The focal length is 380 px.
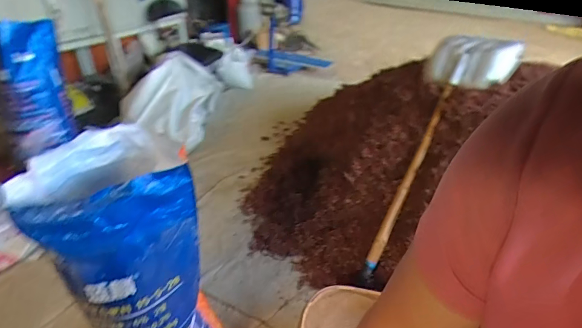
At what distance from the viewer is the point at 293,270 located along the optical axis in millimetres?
1614

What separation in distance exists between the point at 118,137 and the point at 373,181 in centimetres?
100.3

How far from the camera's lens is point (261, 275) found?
5.144ft

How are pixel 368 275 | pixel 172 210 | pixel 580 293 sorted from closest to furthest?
pixel 580 293
pixel 172 210
pixel 368 275

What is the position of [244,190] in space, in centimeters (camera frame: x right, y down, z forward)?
(-25.5, 14.3, 206.9)

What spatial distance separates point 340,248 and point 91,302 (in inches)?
39.72

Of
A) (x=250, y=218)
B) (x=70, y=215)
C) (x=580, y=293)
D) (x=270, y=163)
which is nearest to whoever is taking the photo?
(x=580, y=293)

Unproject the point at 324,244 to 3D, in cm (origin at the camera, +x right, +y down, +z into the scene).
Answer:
(14.3, 34.2, 162.5)

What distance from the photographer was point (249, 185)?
2100 mm

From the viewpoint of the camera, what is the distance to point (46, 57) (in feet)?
5.679

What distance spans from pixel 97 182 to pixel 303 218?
3.073ft

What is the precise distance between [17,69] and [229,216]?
114.3 centimetres

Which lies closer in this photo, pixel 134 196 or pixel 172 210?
pixel 134 196

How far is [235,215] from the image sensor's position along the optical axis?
1878 millimetres

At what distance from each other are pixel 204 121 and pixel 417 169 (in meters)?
1.389

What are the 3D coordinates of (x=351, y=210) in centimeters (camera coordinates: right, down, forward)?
(26.1, 19.9, 163.4)

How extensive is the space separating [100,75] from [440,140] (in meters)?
2.091

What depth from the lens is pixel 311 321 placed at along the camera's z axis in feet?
4.190

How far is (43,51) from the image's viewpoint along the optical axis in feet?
5.605

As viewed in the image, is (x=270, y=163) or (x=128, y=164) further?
(x=270, y=163)

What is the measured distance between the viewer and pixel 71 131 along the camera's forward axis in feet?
6.486

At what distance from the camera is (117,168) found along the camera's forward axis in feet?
3.286
